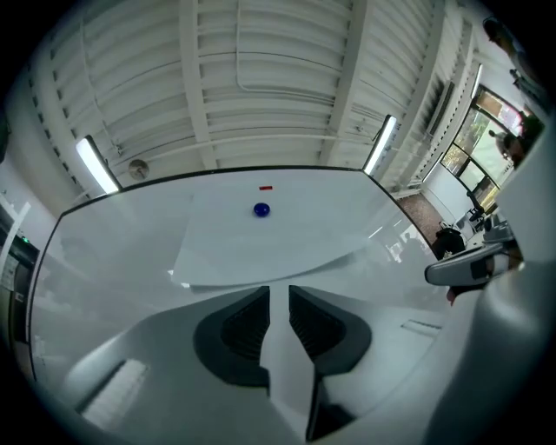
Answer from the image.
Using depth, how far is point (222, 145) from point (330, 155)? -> Just about 4.5 feet.
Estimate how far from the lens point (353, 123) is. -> I'd estimate 4.9 feet.
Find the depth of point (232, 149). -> Somewhere near 4.4 feet.
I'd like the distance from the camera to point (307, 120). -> Estimated at 4.4 feet.
